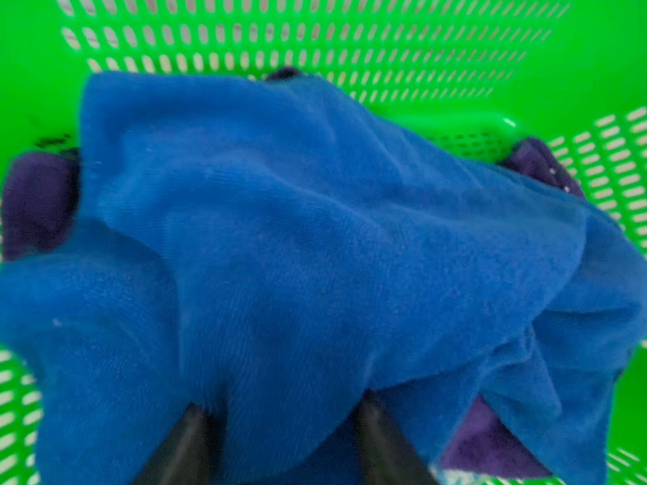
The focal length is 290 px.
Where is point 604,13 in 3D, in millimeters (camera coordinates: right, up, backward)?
(141, 110, -172)

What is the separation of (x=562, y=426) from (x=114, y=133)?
0.206 metres

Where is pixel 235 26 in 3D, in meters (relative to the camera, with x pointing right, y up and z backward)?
(-0.038, 0.087, -0.121)

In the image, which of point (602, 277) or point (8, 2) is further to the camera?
point (602, 277)

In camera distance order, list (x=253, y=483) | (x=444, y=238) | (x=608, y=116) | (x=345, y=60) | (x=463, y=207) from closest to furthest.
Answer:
(x=253, y=483)
(x=444, y=238)
(x=463, y=207)
(x=345, y=60)
(x=608, y=116)

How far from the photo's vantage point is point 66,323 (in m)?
0.080

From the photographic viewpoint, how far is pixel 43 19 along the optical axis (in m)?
0.091

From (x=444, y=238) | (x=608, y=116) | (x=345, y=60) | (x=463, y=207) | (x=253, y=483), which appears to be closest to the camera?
(x=253, y=483)

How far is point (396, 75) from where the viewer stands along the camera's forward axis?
0.175 m

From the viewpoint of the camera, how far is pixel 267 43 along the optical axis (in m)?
0.132

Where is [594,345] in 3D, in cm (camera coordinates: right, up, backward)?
(10.4, -3.8, -13.1)

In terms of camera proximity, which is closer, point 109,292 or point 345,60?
point 109,292

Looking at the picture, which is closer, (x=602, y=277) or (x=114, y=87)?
(x=114, y=87)

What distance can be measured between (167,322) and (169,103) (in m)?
0.072

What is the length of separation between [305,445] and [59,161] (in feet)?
0.459

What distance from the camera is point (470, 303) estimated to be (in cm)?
9.3

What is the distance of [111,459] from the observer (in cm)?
7.5

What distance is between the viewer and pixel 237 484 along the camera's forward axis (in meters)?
0.076

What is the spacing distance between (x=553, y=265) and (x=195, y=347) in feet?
0.388

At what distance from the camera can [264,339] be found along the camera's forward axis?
0.077 m

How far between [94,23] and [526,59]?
229mm

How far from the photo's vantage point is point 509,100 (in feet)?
0.727

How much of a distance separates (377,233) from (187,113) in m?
0.079
